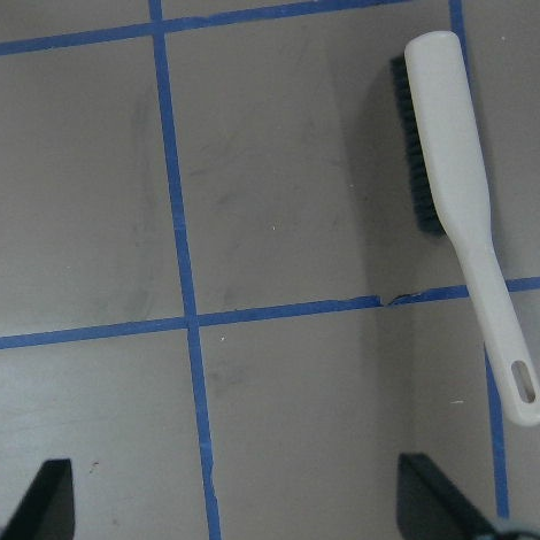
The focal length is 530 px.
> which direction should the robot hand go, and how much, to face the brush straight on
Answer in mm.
Right 168mm, up 99mm.
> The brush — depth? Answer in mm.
Roughly 374mm.
